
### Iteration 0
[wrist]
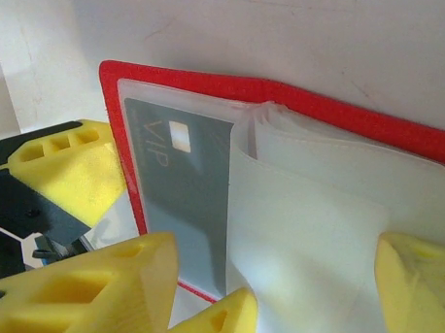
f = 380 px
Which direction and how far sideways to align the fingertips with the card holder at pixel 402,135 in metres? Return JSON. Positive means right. {"right_m": 0.028}

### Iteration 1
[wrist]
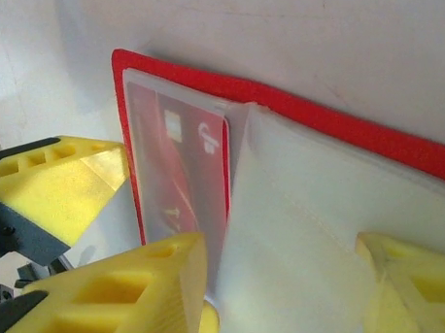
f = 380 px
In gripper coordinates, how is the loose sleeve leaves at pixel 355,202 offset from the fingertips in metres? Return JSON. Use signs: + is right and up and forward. {"right_m": 0.018, "up_m": 0.010, "forward_m": 0.006}

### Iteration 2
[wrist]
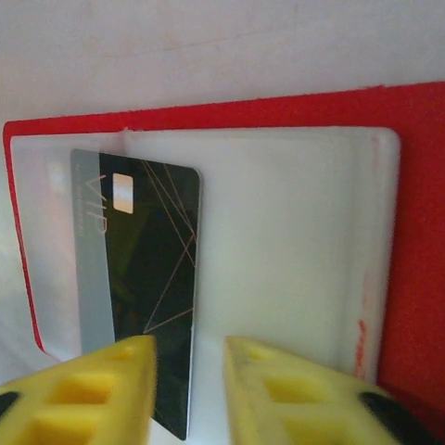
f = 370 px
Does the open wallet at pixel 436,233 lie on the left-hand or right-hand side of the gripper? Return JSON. {"estimate": "right"}

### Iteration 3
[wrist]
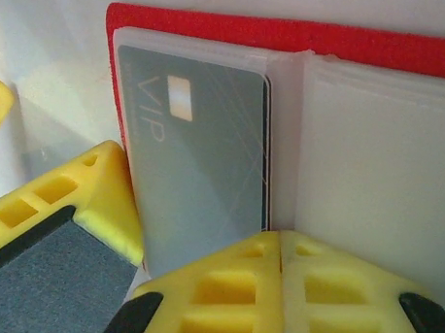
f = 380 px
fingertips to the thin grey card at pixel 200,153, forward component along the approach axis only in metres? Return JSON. {"estimate_m": 0.016}
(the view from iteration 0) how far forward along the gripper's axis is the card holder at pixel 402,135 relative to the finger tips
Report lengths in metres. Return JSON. {"estimate_m": 0.006}
